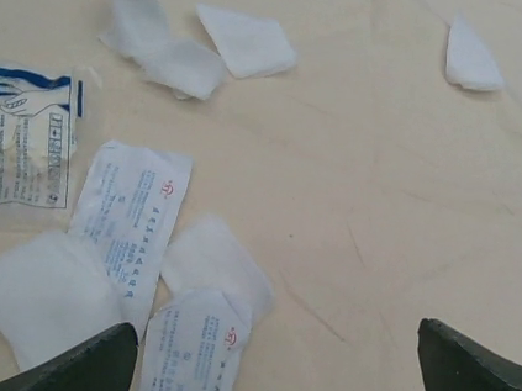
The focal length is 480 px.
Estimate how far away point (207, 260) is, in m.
0.268
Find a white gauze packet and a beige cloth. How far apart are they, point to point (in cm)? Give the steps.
White gauze packet: pixel (132, 194), depth ≈ 26.3 cm
Beige cloth: pixel (396, 197), depth ≈ 33.3 cm
Difference across the image ≈ 15.8 cm
Depth difference = 33.3 - 26.3 = 7.0 cm
Straight-line distance = √(difference across the image² + depth difference²) = √(15.8² + 7.0²) = 17.3 cm
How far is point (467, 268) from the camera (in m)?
0.334
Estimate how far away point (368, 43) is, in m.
0.377
